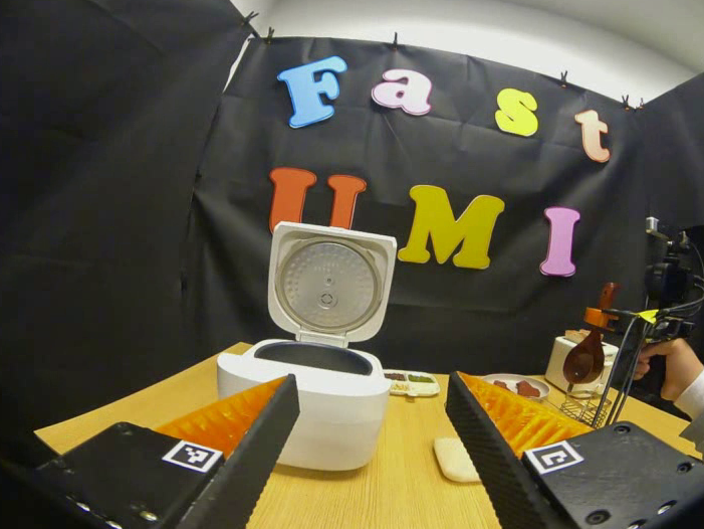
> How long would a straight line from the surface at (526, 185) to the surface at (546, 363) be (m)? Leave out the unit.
0.740
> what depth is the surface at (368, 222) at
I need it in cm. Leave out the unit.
99.4
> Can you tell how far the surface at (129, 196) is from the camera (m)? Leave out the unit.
0.701
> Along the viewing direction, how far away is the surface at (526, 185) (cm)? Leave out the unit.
94.1
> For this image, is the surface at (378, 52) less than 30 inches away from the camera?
no
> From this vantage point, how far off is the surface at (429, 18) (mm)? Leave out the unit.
1094
